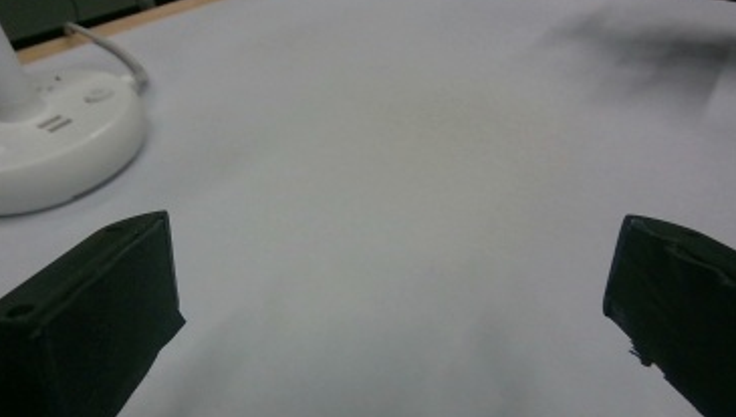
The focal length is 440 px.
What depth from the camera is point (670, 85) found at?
0.330 m

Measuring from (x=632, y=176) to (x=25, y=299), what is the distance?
0.899 feet

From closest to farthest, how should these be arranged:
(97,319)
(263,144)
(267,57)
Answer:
(97,319) → (263,144) → (267,57)

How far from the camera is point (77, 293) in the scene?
0.062 m

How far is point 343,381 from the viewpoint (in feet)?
0.513

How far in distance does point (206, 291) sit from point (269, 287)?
2.7cm

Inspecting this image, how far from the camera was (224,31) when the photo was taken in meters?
0.406

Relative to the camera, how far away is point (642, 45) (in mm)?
383

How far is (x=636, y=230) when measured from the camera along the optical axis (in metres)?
0.082

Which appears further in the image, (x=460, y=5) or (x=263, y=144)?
(x=460, y=5)

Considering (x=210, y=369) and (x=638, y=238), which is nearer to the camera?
(x=638, y=238)

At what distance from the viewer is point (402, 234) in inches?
8.35

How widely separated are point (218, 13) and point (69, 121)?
264 mm

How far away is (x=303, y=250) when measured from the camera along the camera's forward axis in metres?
0.203

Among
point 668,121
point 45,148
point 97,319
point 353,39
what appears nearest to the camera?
point 97,319

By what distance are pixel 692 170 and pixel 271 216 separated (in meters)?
0.236

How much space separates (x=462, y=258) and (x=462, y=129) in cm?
11.1

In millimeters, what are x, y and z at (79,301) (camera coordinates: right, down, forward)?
(-43, 14, 62)

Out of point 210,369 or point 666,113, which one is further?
point 666,113

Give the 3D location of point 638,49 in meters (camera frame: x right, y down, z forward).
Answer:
(0.228, -0.135, 0.379)

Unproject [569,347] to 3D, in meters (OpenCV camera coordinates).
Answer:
(0.077, 0.053, 0.169)

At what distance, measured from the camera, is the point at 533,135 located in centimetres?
27.8

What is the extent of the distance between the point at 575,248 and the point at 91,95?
0.894 feet
